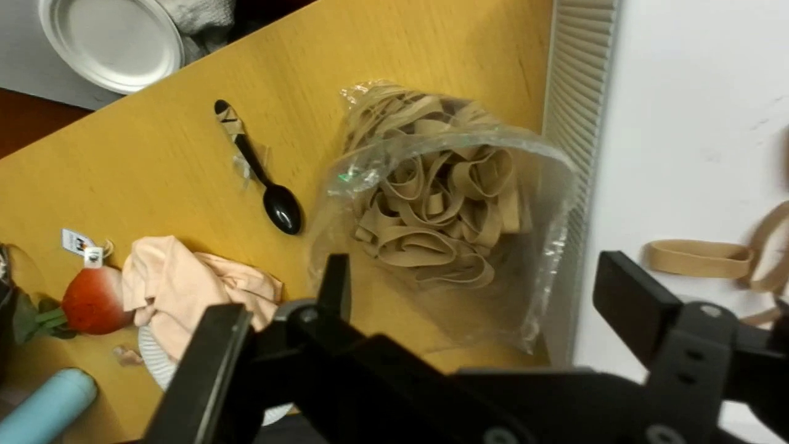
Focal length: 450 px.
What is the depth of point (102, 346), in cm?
63.5
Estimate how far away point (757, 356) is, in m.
0.116
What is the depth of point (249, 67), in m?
0.438
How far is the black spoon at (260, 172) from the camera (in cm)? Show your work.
True span: about 15.7 cm
Endpoints: (217, 100), (297, 232)
Apparent span = sqrt((297 - 217)^2 + (232 - 100)^2) = 154 px
Distance = focal length * true span / apparent span = 450 * 15.7 / 154 = 45.9 cm
